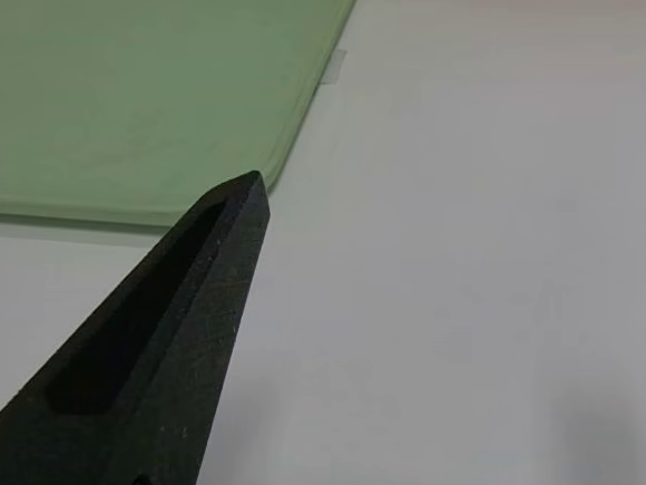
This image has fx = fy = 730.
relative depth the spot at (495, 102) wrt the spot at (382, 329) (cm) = 9
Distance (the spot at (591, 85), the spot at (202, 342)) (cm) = 28
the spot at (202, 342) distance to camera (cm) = 10
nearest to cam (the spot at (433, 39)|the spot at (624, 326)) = spot at (624, 326)
